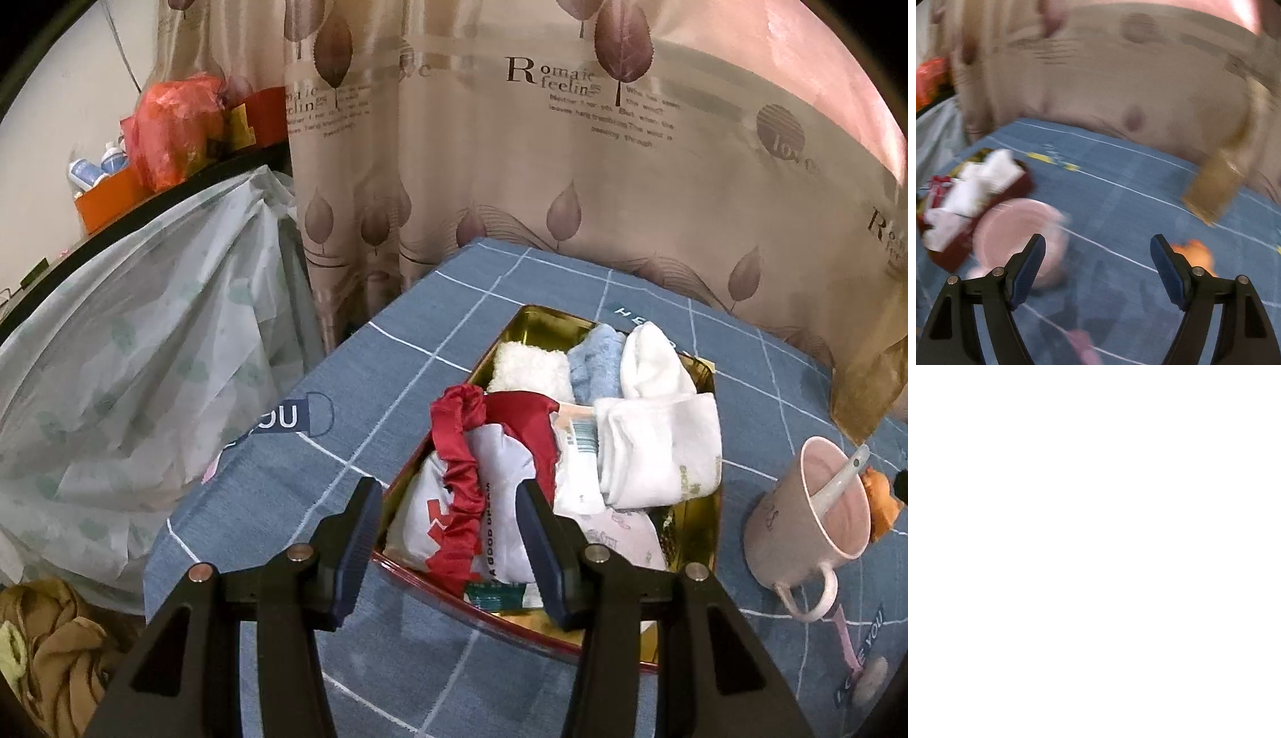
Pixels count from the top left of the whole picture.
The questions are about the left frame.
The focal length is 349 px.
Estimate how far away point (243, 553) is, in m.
0.178
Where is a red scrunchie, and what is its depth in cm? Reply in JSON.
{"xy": [460, 454], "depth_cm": 16.9}
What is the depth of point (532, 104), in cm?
33.3
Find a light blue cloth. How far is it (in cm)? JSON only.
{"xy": [596, 364], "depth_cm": 23.2}
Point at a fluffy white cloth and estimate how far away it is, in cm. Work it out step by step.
Pixel: (531, 369)
Edge pixels: (493, 365), (570, 376)
Span in pixels = sqrt((570 - 493)^2 + (376 - 365)^2) = 78 px
Real span: about 5.6 cm
Distance from the camera = focal length * real span / span in pixels = 349 * 5.6 / 78 = 25.1 cm
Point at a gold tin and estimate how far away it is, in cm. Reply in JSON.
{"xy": [545, 327], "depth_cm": 28.7}
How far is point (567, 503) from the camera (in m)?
0.164
